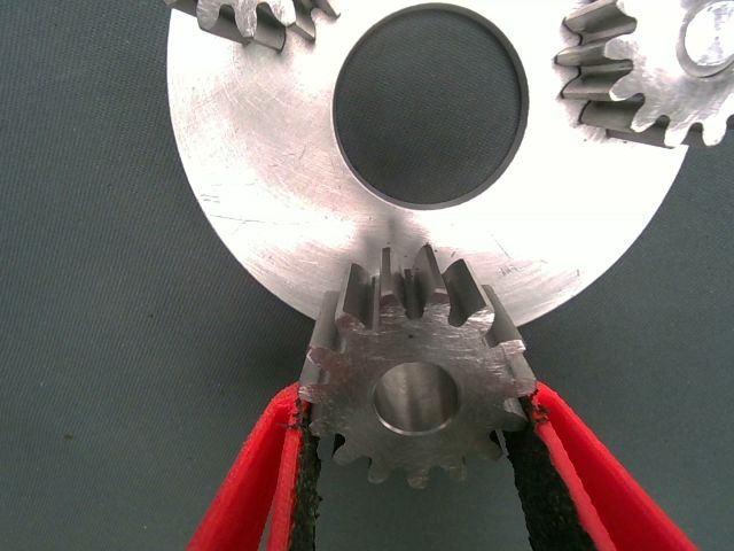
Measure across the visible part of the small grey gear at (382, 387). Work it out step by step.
Real size ≈ 4.1 cm
Endpoints: (312, 431), (505, 312)
Apparent size = √((505 - 312)² + (431 - 312)²) = 227 px
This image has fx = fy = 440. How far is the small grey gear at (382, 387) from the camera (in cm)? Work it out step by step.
Depth = focal length × real size / apparent size = 440 × 4.1 / 227 = 7.9 cm
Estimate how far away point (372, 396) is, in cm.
7.8
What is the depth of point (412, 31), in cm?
11.0
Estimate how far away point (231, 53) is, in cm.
10.8
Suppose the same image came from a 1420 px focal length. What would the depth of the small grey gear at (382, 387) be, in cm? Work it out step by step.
Depth = focal length × real size / apparent size = 1420 × 4.1 / 227 = 25.6 cm
